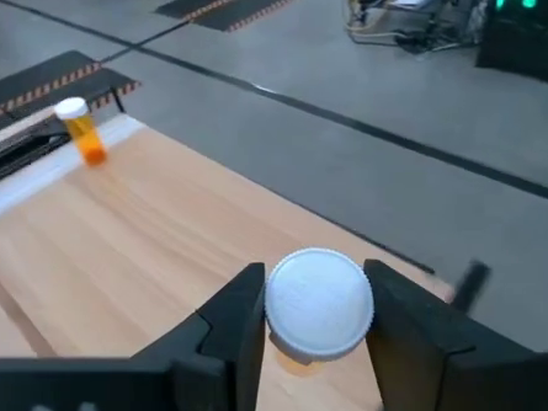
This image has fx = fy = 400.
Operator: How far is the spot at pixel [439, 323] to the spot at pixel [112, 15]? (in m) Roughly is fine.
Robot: ~4.3m
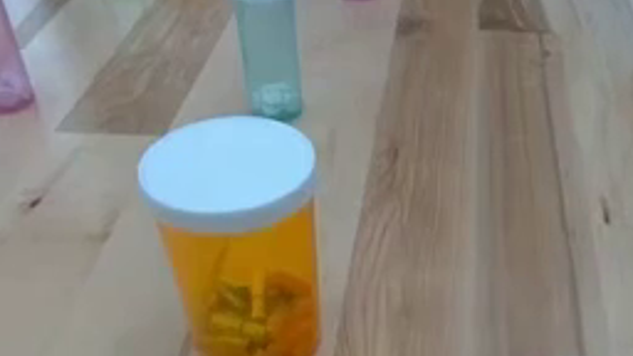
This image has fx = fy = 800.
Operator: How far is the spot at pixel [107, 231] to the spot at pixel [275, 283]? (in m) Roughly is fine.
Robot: ~0.1m
